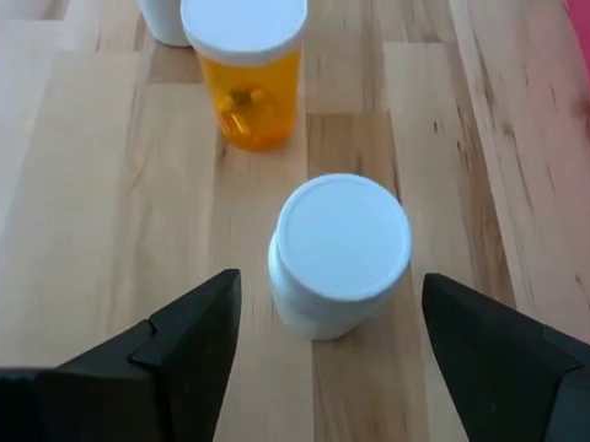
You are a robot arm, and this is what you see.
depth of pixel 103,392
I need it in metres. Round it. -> 0.05
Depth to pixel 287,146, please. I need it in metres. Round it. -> 0.19
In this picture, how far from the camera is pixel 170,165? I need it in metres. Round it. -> 0.19
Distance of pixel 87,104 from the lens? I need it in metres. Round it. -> 0.20
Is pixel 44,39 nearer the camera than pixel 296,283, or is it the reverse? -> pixel 296,283
